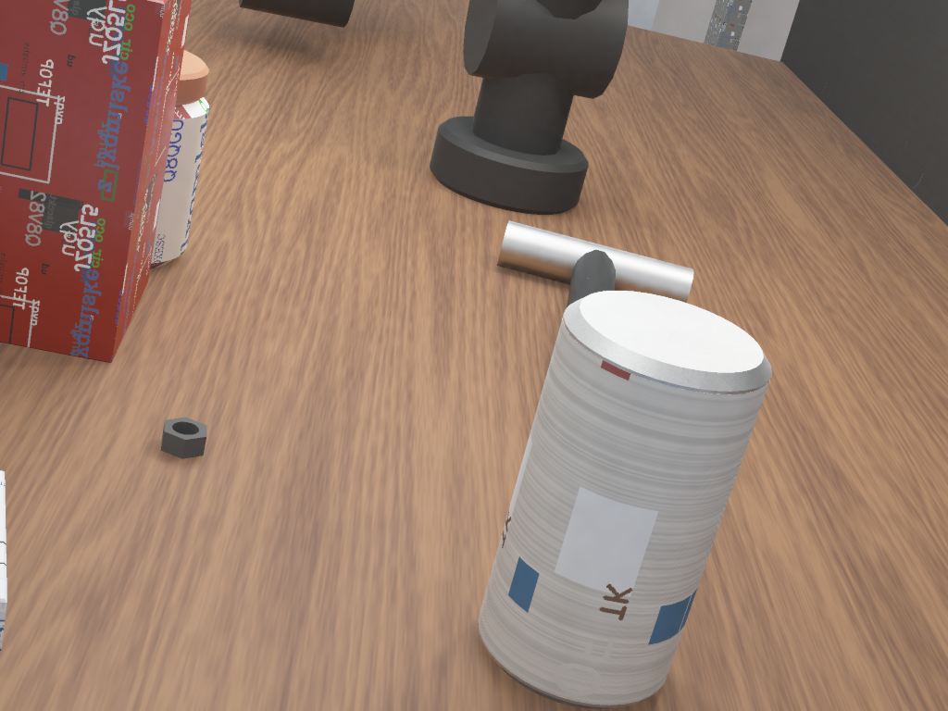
The can at (619, 496) is how far from the camera, in millimetres? Use a full sentence. Answer: The range from the camera to the can at (619, 496) is 423 millimetres.
The surface at (688, 365) nearer to the lens than the surface at (84, 376)? Answer: yes
How far away does the nut at (183, 438) sit from the point where this was shot, in millimetres? Use a full sentence. Answer: Looking through the camera, the nut at (183, 438) is about 539 millimetres away.
From where the camera sits, does the surface at (455, 201) lie nearer than the surface at (342, 21)? Answer: yes
Work out how far the surface at (670, 513) is from the camera's viewpoint. I need it in millimetres. Use a full sentence. Answer: The picture puts the surface at (670, 513) at a depth of 426 millimetres.
Is the surface at (605, 706) out past 280 millimetres from the camera? Answer: yes
Distance of the surface at (908, 501) from the lens, in millimetres? Use a full sentence. Answer: As far as I can tell, the surface at (908, 501) is 663 millimetres from the camera.
Between the nut at (183, 438) and the can at (619, 496), how far is it, in millimetres? Use a full sentence. Answer: Between the can at (619, 496) and the nut at (183, 438), the distance is 192 millimetres.
